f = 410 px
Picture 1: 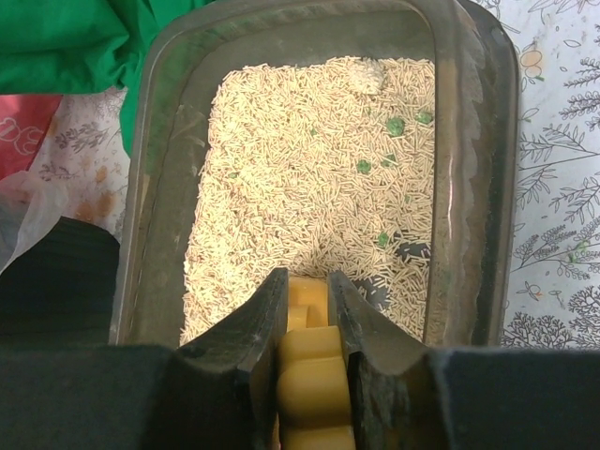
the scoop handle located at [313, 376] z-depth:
8.9 centimeters
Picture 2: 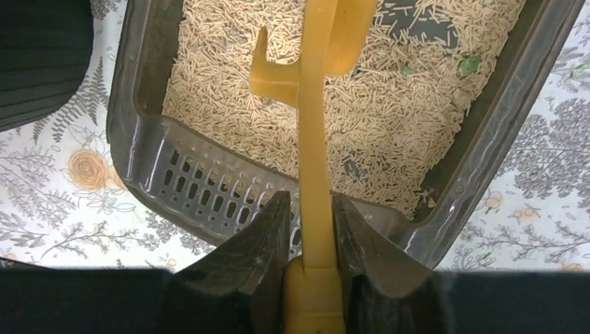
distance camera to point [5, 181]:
40.3 centimeters
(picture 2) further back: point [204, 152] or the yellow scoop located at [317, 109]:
Point [204, 152]
